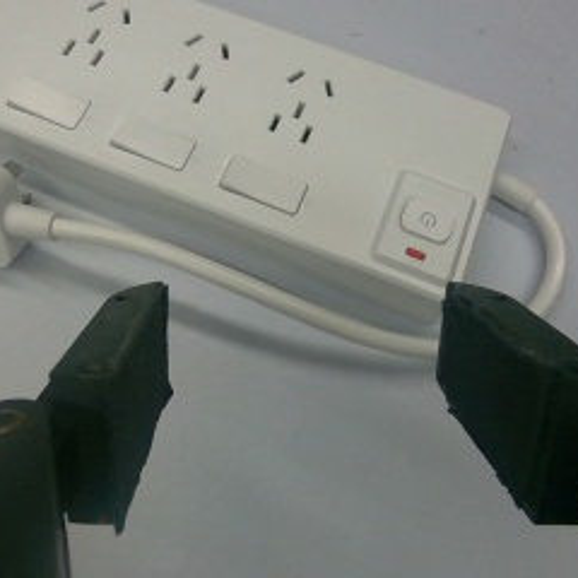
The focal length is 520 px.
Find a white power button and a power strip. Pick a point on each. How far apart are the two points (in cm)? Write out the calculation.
White power button: pixel (425, 220), depth ≈ 18.0 cm
Power strip: pixel (237, 128), depth ≈ 19.3 cm
Difference across the image ≈ 7.4 cm
Depth difference = 19.3 - 18.0 = 1.3 cm
Straight-line distance = √(difference across the image² + depth difference²) = √(7.4² + 1.3²) = 7.5 cm
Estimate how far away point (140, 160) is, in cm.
18.8
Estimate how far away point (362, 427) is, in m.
0.183
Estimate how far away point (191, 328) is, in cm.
19.3
